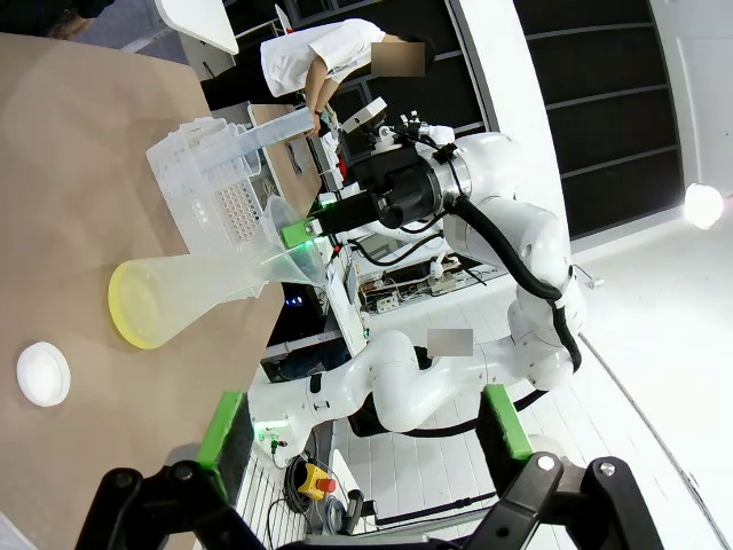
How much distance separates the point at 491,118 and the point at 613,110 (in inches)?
59.34

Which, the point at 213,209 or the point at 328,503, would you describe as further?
the point at 328,503

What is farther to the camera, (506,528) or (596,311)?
(596,311)

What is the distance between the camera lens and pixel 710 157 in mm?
3369

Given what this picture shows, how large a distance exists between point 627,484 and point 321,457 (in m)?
1.181

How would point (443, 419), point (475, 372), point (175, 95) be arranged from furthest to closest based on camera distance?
point (443, 419) > point (475, 372) > point (175, 95)

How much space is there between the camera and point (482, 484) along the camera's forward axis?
255.4cm

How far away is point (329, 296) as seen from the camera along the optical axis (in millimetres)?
2008

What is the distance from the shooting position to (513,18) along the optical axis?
3.588m

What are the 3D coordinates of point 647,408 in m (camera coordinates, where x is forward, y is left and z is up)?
(2.422, -2.062, -0.915)

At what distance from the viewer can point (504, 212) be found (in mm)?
480

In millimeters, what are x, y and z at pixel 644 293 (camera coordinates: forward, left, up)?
(3430, -2753, -111)

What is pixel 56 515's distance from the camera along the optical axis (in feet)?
0.733

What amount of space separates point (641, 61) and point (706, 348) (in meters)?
3.339

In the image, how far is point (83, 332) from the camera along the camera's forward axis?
0.335 meters

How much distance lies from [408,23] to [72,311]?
4700 millimetres

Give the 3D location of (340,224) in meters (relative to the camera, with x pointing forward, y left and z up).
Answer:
(0.417, 0.024, 0.059)

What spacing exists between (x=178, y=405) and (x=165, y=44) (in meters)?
3.050

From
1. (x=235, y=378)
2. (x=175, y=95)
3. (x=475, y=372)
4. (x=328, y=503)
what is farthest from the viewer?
(x=328, y=503)

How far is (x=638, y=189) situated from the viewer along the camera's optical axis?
421.2 cm

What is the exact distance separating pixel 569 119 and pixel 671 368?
285.5 cm

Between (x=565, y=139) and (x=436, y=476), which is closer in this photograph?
(x=436, y=476)

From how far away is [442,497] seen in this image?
256.9 cm
